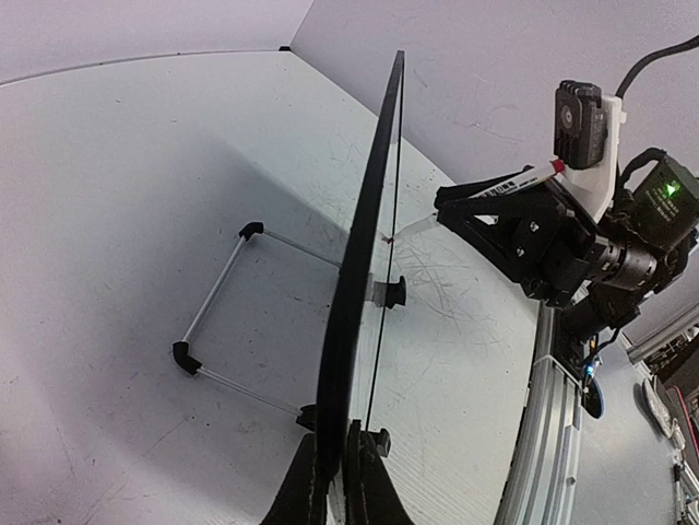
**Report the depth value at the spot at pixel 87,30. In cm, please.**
36.0 cm.

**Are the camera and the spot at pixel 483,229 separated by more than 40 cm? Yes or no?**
No.

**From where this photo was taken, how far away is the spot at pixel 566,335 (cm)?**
50.0 cm.

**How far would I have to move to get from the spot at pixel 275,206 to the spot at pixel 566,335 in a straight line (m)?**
0.470 m.

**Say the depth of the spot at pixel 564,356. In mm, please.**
461 mm.

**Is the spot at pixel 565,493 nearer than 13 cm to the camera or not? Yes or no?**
No.

